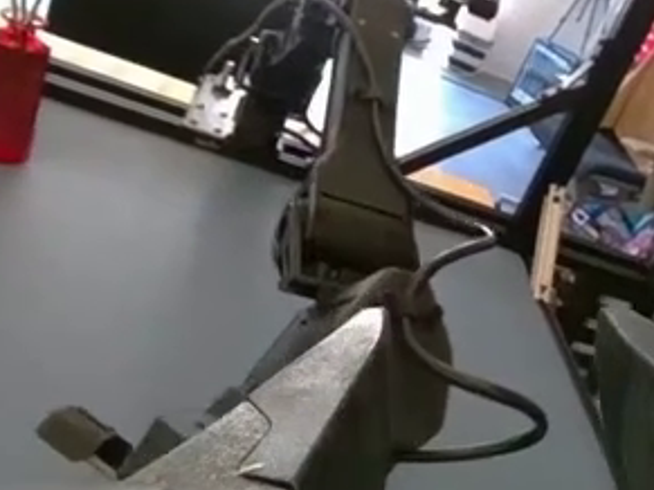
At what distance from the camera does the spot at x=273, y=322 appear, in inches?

25.2 in

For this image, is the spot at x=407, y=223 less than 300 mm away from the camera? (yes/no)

no

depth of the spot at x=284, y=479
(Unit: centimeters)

6.3 cm

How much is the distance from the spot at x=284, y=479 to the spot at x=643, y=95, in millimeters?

3293 mm

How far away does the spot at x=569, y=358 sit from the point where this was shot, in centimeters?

76.5 cm

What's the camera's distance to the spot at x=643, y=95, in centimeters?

297.8 cm

